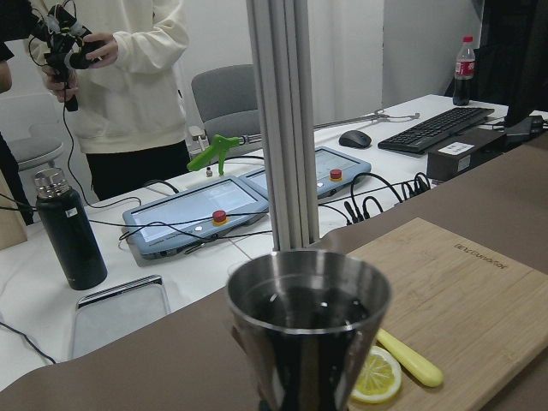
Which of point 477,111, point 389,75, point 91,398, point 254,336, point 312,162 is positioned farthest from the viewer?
point 389,75

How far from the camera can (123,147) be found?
1289 millimetres

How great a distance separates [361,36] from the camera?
230.2cm

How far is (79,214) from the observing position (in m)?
0.697

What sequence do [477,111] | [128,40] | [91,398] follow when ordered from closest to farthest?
[91,398] → [128,40] → [477,111]

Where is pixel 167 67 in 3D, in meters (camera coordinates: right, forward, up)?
(-0.325, 1.208, 0.427)

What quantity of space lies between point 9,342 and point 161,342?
0.353 metres

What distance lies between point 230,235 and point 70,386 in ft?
1.560

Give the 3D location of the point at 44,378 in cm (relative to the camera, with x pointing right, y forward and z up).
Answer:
(-24.7, 42.5, -18.4)

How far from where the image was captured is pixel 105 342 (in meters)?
0.570

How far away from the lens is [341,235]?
0.616 meters

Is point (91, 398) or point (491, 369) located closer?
point (491, 369)

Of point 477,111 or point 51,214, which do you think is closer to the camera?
point 51,214

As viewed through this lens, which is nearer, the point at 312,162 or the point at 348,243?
the point at 312,162

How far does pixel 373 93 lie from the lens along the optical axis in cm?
238.5

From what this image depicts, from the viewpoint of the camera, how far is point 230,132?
2167 mm

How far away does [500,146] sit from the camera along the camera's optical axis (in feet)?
3.374

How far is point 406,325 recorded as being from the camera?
427 millimetres

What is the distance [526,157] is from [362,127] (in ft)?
2.201

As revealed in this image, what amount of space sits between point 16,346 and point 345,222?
24.66 inches

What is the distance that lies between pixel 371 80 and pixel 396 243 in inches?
79.17

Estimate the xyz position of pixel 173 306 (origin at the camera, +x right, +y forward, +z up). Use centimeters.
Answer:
(-17.2, 67.8, -16.7)

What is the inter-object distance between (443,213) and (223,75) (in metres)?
1.730
